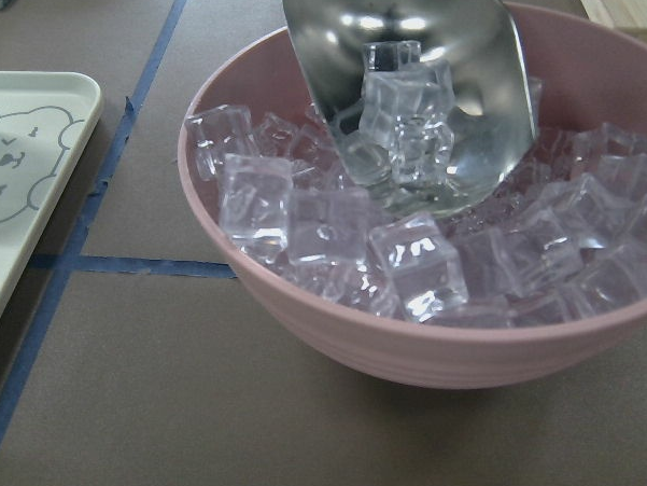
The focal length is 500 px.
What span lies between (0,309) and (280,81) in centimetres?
17.8

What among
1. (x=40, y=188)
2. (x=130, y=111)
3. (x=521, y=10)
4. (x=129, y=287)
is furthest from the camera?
(x=130, y=111)

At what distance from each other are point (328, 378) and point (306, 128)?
119 mm

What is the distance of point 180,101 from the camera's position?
35.1 cm

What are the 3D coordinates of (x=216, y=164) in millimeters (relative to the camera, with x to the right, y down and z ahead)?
(-44, -32, 207)

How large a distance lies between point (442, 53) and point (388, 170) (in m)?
0.06

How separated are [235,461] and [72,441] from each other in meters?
0.07

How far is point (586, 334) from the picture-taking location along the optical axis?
13.8 cm

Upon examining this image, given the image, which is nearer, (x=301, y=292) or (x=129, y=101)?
(x=301, y=292)

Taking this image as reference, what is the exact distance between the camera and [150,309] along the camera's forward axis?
0.25 meters

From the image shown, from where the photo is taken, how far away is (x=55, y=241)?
0.921 ft

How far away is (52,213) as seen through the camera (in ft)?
0.96

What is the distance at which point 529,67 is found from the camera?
24.5 centimetres

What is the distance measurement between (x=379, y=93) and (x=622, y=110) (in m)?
0.11

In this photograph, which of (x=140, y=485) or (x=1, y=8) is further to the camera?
(x=1, y=8)

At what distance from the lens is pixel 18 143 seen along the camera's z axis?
0.33 metres

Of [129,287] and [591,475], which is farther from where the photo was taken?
[129,287]

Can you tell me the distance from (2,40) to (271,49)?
0.30 m

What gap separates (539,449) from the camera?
0.21m

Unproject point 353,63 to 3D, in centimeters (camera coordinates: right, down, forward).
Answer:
(1.4, -8.1, 22.7)

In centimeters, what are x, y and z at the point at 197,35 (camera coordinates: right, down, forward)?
(-10.0, -16.5, 39.9)

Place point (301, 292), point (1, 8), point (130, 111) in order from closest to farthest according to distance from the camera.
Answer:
point (301, 292) < point (130, 111) < point (1, 8)

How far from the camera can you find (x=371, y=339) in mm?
149
